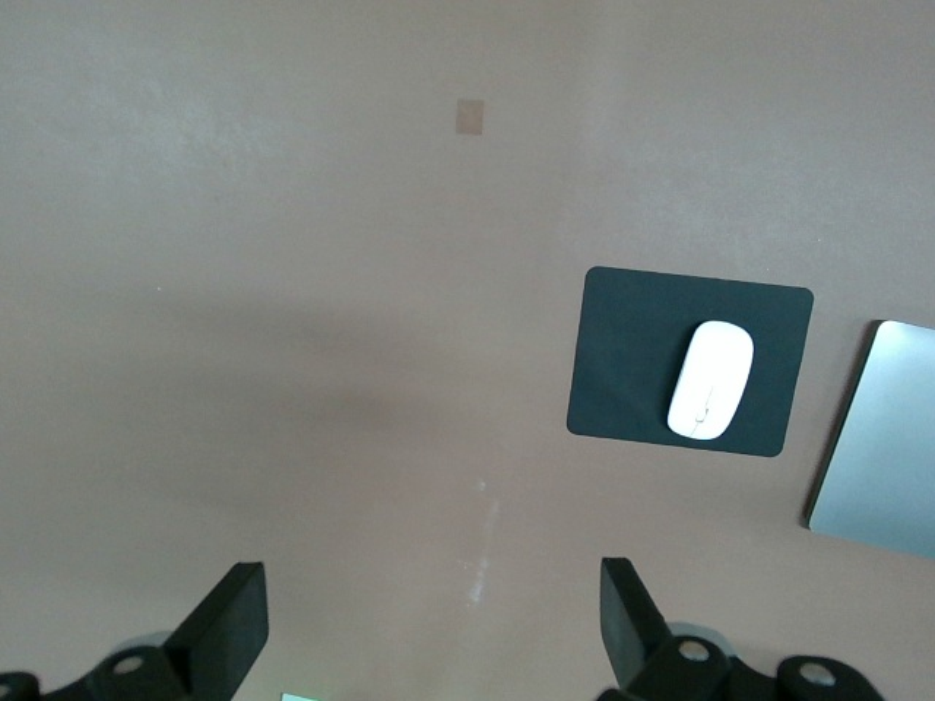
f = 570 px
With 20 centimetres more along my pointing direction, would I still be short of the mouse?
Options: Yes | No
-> Yes
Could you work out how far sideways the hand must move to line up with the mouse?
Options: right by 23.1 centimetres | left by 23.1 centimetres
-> right by 23.1 centimetres
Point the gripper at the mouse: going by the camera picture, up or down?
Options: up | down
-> up
